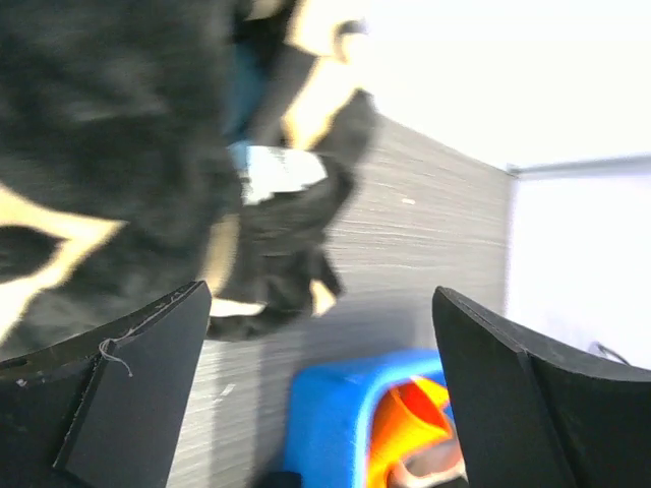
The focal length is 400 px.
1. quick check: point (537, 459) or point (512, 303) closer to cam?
point (537, 459)
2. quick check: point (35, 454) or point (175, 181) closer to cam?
point (35, 454)
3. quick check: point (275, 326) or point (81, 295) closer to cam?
point (81, 295)
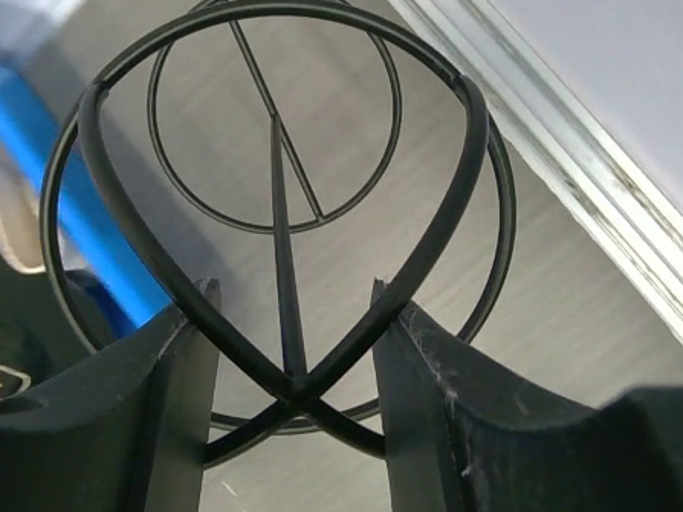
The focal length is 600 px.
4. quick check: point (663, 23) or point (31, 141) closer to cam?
point (663, 23)
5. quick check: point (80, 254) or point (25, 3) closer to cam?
point (80, 254)
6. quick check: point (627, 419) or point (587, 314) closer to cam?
point (627, 419)
